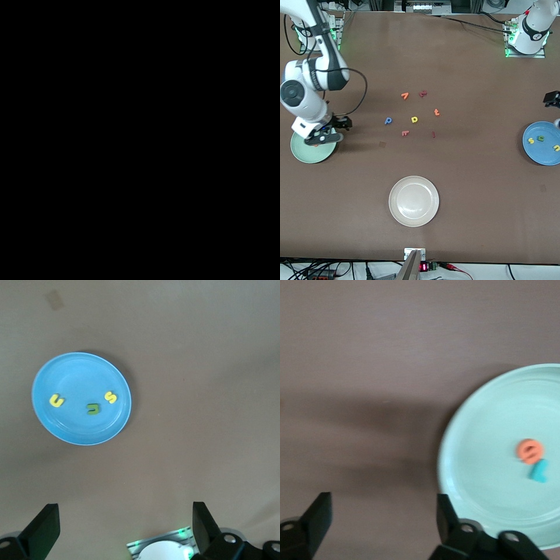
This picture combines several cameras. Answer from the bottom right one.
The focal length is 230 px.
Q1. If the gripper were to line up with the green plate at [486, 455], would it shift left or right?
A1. right

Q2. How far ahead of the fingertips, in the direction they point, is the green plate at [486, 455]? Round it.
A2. around 8 centimetres

